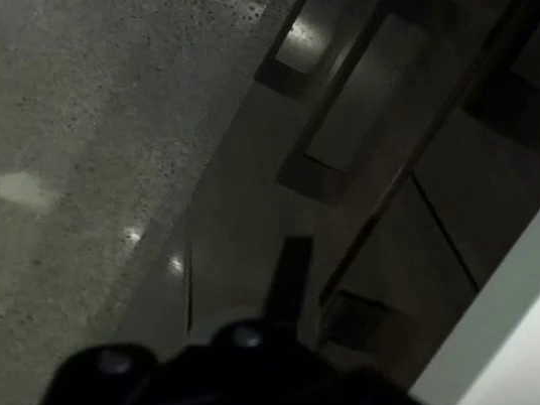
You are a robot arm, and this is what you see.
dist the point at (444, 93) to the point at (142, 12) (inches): 27.3
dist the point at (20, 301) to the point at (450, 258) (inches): 41.2
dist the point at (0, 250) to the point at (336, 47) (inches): 28.6
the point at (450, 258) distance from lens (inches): 16.8
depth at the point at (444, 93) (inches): 20.2
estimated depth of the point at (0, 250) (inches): 50.2
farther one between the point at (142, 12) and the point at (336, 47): point at (142, 12)
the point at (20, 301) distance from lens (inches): 52.3
